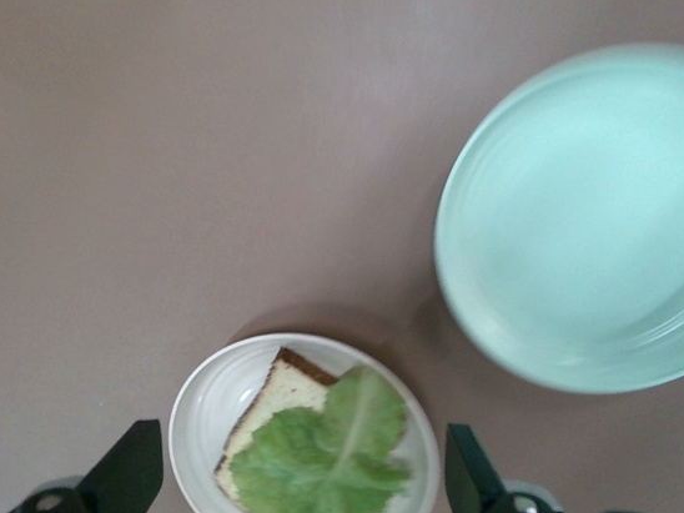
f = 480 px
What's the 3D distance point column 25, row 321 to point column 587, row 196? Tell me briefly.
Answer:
About 42.7 cm, straight-line.
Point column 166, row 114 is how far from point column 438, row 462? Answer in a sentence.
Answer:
It comes to 31.6 cm.
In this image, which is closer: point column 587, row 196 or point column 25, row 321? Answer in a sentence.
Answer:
I'd say point column 587, row 196.
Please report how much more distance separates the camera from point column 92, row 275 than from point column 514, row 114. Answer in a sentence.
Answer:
Point column 92, row 275 sits 8.6 cm further back.
